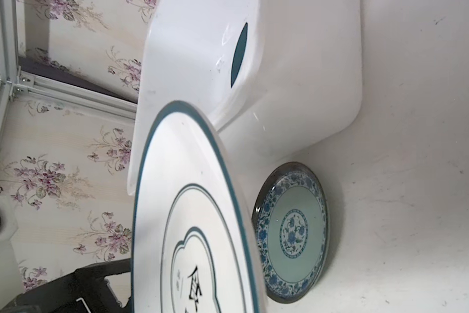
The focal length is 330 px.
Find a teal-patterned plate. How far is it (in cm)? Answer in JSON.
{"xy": [289, 218], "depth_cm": 40.9}
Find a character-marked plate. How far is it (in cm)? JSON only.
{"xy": [196, 267], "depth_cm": 15.7}
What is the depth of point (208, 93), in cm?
68.7
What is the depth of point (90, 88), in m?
0.88
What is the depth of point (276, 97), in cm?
28.0
